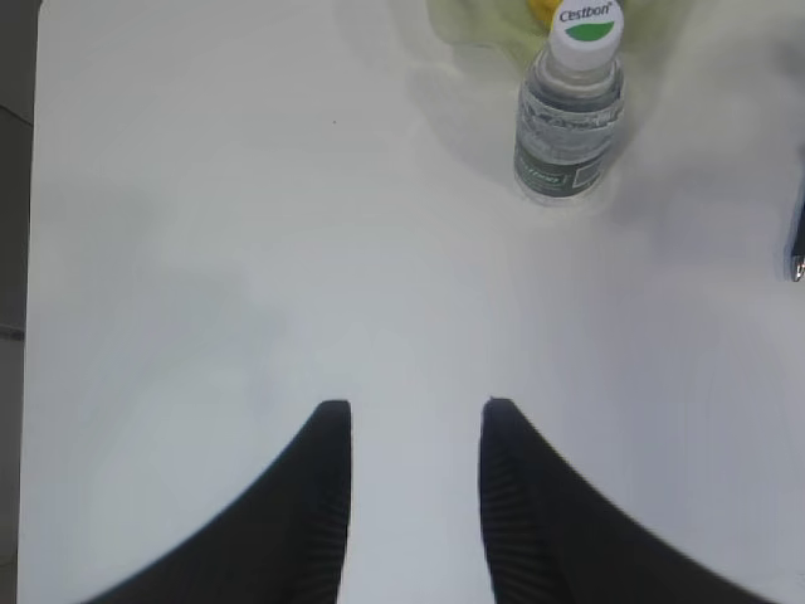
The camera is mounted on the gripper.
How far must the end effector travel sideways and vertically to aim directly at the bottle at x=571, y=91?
Move the gripper 3.2 in to the right and 2.0 in up.

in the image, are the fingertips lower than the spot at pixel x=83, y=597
No.

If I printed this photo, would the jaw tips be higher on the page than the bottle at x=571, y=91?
No.

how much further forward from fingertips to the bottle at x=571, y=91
Estimated 8.9 in.

